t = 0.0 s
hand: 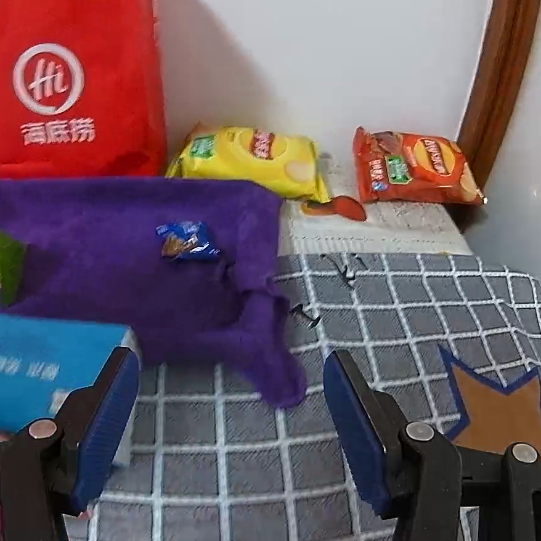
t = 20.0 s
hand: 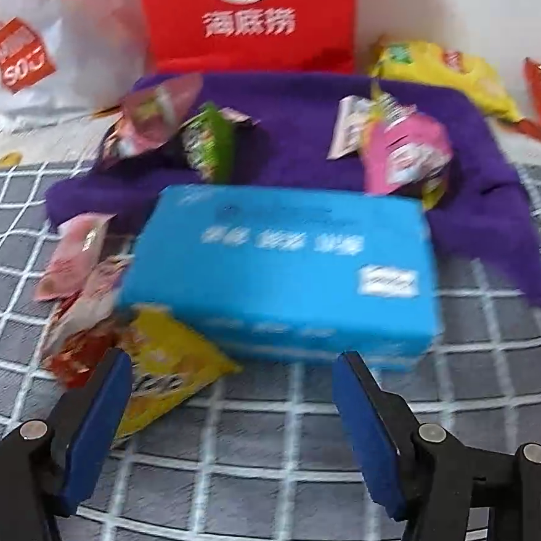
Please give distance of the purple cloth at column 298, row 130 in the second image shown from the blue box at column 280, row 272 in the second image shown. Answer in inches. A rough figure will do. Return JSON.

{"estimate_in": 8}

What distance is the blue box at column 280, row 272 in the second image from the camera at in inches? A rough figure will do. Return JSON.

{"estimate_in": 7}

